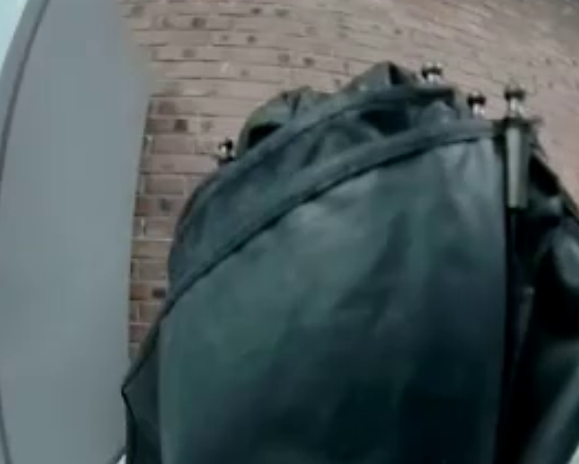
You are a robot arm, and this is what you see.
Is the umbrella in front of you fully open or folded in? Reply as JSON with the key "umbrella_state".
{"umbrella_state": "folded in"}
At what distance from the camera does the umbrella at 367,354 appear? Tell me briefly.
The umbrella at 367,354 has a depth from the camera of 62 mm.
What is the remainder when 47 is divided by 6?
The remainder is 5
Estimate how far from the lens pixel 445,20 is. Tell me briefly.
From the lens, pixel 445,20 is about 1104 mm away.
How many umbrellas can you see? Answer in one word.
One
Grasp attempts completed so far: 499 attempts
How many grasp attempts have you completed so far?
499 attempts
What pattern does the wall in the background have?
The wall has rows of reddish-brown bricks with lighter mortar lines between them.
